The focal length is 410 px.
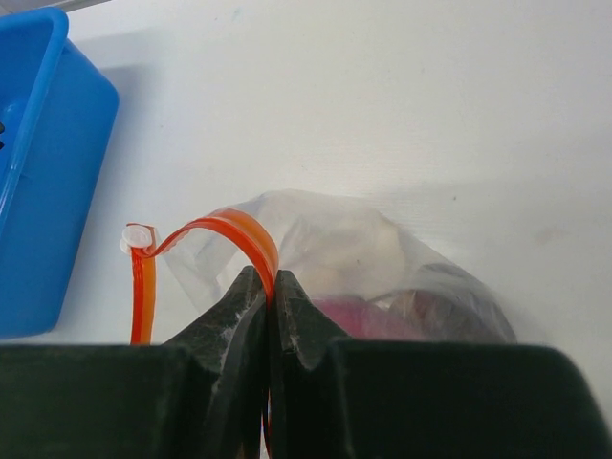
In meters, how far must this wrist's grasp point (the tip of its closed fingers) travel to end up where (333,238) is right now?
0.229

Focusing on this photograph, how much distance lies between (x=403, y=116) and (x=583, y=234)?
0.178 metres

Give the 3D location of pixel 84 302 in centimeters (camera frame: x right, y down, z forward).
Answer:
(-26.5, 8.7, 47.1)

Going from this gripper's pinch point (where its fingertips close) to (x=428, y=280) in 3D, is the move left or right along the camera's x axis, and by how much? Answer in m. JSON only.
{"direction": "right", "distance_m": 0.111}

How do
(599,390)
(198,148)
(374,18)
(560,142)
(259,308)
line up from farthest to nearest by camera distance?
(198,148) → (374,18) → (560,142) → (599,390) → (259,308)

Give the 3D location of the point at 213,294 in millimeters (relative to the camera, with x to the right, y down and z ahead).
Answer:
(-95, 66, 415)

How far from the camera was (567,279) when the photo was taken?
32.1 centimetres

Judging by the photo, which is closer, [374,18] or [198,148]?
[374,18]

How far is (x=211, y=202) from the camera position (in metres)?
0.446

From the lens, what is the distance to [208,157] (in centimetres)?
46.4

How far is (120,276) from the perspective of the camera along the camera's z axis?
1.518ft

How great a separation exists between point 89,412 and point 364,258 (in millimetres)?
337

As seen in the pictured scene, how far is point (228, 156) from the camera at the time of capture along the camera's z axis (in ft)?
1.495

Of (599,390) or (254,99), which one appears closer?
(599,390)

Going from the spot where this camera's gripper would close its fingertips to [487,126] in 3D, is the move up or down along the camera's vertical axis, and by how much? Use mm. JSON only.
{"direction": "up", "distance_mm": 107}

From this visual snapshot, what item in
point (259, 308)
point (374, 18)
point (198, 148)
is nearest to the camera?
point (259, 308)

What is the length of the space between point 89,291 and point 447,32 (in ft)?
1.571

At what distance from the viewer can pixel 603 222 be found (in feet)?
1.059

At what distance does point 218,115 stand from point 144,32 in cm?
20.9

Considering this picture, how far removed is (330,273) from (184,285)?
16.5cm

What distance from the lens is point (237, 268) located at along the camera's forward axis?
1.351 feet

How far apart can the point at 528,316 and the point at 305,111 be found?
279 millimetres

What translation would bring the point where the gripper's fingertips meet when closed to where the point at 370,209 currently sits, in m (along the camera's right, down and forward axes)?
(0.072, -0.036, 0.235)

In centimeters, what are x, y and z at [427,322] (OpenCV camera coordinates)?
(9.2, 7.1, 32.2)

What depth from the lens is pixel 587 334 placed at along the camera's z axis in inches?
12.12

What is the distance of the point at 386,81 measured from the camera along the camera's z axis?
16.30 inches
